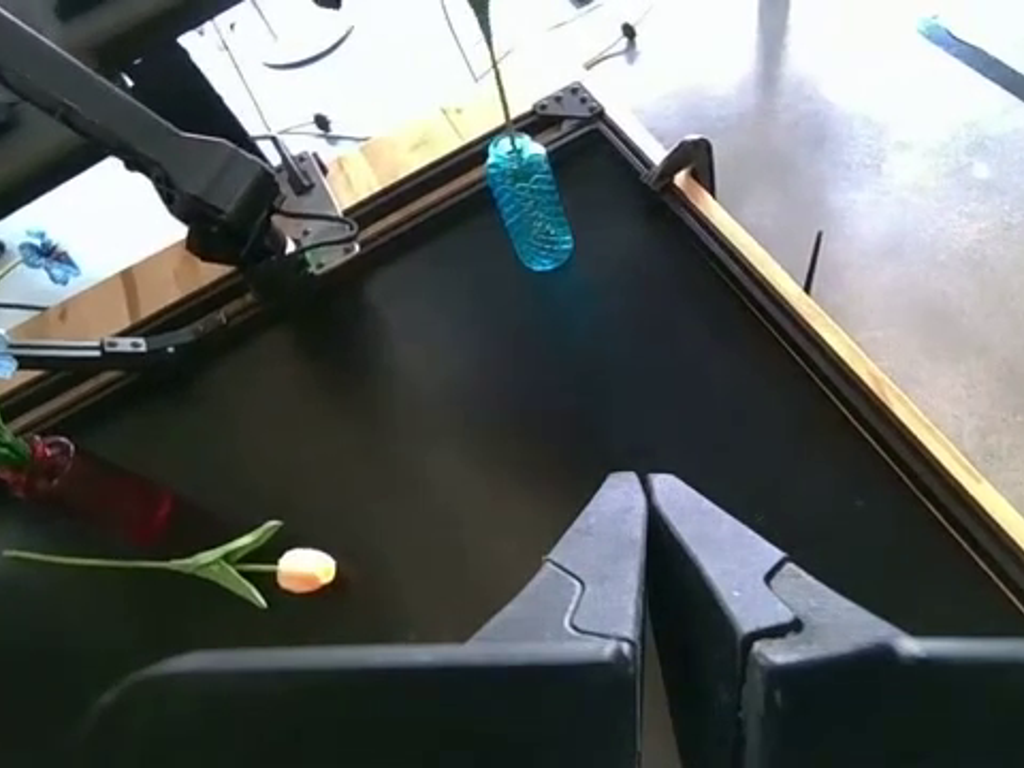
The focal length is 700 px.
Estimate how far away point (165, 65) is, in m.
0.865
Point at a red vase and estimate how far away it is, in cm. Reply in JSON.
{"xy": [71, 481], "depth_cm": 52.5}
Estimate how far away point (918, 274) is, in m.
1.615
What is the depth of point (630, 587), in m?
0.068
